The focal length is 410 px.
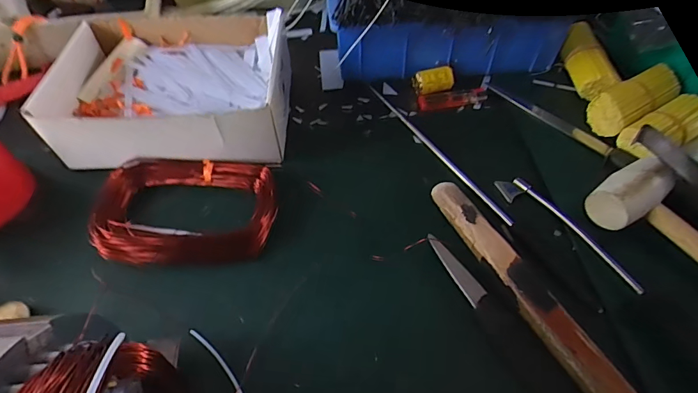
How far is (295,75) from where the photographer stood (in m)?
0.55

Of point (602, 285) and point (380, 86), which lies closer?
point (602, 285)

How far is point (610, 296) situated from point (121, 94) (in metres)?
0.53

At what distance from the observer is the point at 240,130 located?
1.328 ft

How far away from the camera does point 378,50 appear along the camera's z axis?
1.640ft

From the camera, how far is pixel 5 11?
579mm

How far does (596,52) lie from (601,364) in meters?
0.39

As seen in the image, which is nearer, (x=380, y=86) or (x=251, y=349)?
(x=251, y=349)

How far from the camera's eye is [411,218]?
40.1 centimetres

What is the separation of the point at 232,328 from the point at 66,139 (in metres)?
0.26

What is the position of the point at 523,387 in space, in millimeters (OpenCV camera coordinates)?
(131, 143, 304)

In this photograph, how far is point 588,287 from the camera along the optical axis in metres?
0.35

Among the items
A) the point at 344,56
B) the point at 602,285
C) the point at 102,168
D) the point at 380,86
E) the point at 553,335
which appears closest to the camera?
the point at 553,335

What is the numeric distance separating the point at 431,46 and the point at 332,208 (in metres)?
0.25

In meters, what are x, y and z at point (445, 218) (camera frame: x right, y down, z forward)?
(0.095, 0.022, 0.400)

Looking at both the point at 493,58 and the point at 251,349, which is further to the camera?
the point at 493,58

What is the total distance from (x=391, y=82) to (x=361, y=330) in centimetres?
33.9

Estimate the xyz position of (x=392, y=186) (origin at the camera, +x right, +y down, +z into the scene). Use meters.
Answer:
(0.046, -0.011, 0.434)

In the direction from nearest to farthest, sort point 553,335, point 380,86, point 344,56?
1. point 553,335
2. point 344,56
3. point 380,86

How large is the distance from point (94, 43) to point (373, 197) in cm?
38.2

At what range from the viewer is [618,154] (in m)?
0.44

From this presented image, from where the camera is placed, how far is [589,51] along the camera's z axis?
508 millimetres

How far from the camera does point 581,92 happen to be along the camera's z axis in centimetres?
49.8
